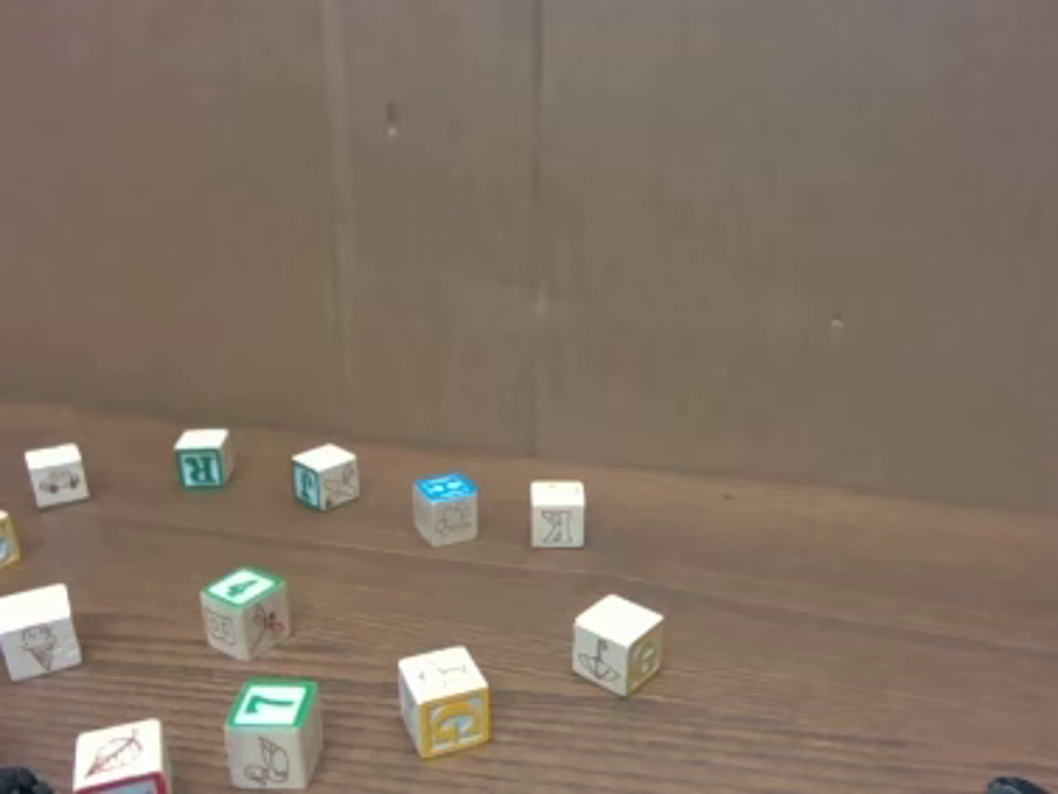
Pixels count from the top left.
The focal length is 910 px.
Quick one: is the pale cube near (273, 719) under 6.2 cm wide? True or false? true
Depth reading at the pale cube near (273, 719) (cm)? 34.4
